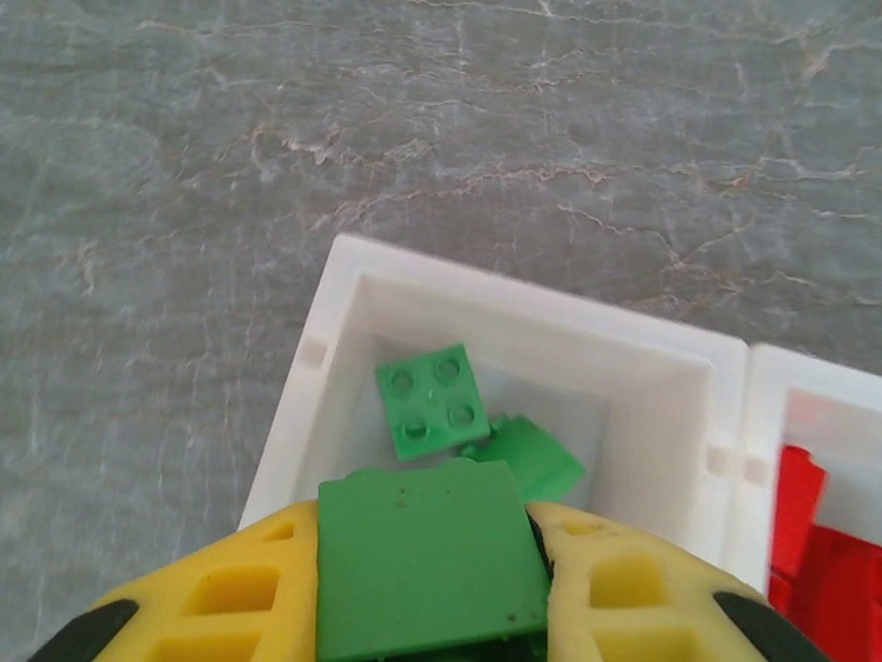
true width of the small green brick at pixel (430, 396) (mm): 31
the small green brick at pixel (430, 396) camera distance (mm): 180
